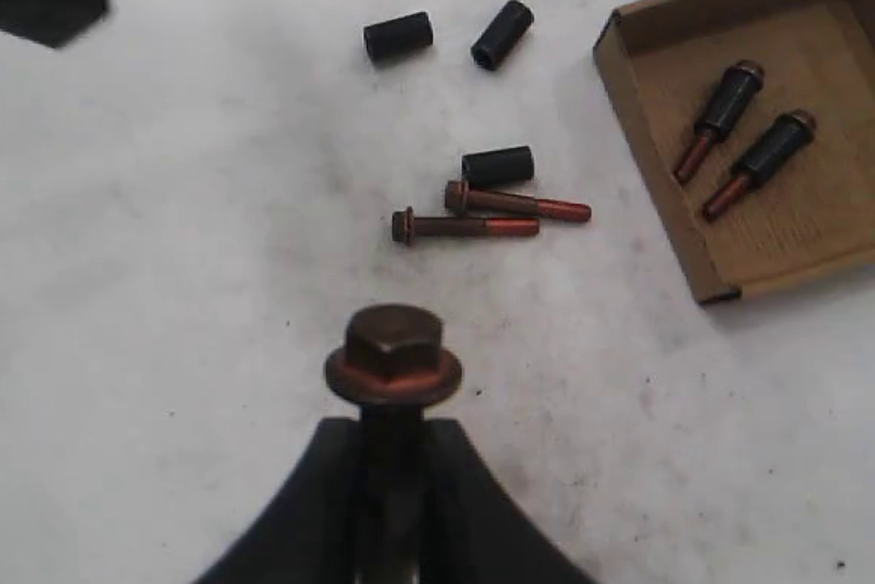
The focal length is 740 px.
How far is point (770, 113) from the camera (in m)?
0.39
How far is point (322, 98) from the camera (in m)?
0.39
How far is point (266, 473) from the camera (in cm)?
34.9
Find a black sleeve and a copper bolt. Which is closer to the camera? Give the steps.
Black sleeve: pixel (498, 166), depth: about 36.7 cm
Copper bolt: pixel (392, 362), depth: about 9.9 cm
Comparison: 9.9 < 36.7
Closer: copper bolt
